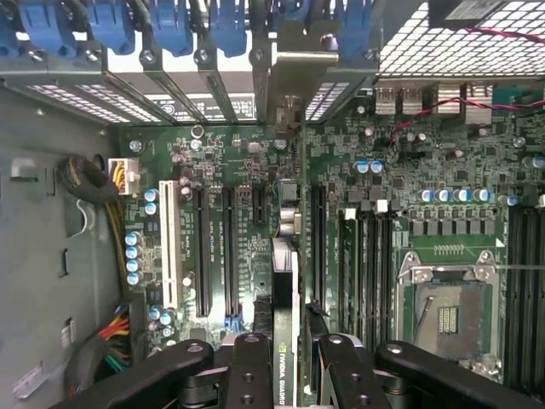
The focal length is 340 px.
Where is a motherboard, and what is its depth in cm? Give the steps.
Location: (410, 219)
Opposite edges: (125, 212), (536, 245)
Apparent size = sqrt((536 - 125)^2 + (245 - 212)^2) = 412 px
True size: about 29.5 cm
Distance from the camera = focal length * true size / apparent size = 340 * 29.5 / 412 = 24.3 cm
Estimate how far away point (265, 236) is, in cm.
23.7
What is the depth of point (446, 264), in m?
0.24
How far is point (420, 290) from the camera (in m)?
0.24
